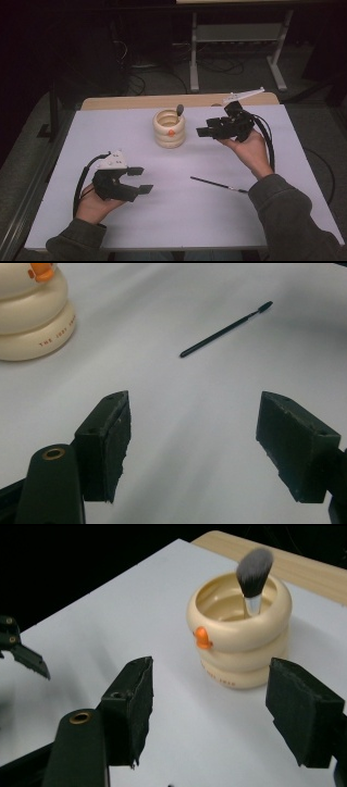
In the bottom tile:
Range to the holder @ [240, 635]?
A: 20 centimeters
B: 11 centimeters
A: 20 centimeters
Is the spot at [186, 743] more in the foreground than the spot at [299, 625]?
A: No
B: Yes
B: Yes
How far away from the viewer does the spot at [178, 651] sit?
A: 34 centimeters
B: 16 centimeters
A: 34 centimeters
